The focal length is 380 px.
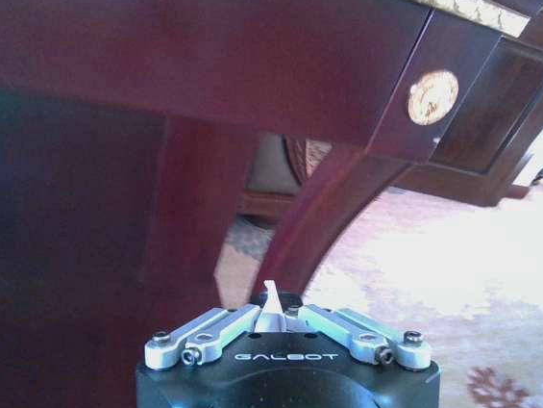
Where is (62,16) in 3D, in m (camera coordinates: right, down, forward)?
(-0.114, -0.102, 0.202)

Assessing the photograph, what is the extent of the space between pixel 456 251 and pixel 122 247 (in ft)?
4.513

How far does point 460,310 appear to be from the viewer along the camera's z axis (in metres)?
1.286

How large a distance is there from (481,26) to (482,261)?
1.588 m

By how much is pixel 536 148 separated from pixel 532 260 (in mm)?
646

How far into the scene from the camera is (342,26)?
0.246 meters

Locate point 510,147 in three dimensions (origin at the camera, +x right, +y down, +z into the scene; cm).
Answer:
(124.6, -29.3, 201.0)

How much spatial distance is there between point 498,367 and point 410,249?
0.499 metres

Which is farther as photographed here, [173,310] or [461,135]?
[461,135]

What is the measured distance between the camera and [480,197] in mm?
2145

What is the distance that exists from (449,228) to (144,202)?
1.492 metres

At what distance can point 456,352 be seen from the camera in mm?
1111

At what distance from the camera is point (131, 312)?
793 millimetres

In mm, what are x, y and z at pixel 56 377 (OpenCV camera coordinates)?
(-378, 305, 633)

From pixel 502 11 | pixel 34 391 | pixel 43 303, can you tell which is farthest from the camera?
pixel 43 303

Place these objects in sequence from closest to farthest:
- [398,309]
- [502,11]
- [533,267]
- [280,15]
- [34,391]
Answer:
[280,15] < [502,11] < [34,391] < [398,309] < [533,267]

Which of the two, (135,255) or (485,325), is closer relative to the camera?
(135,255)

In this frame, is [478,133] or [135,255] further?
[478,133]

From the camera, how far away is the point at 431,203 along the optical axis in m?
1.964

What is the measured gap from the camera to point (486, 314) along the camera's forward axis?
1315 millimetres

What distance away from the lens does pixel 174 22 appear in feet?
0.718

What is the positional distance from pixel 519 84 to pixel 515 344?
1.232 m

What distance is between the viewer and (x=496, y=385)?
105.5cm
